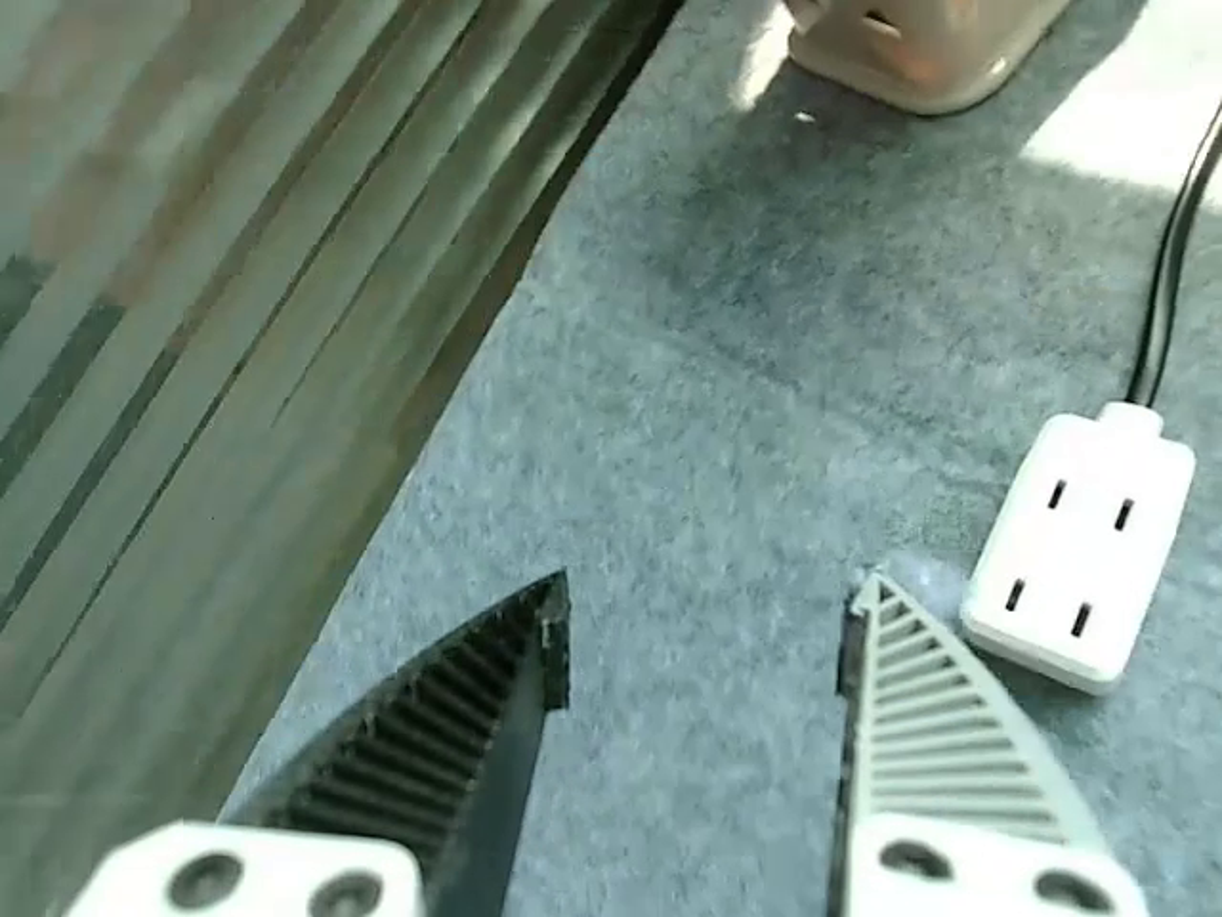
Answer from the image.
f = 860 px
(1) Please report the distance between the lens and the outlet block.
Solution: approx. 16.9 cm
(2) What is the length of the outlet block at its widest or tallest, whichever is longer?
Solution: approx. 5.9 cm
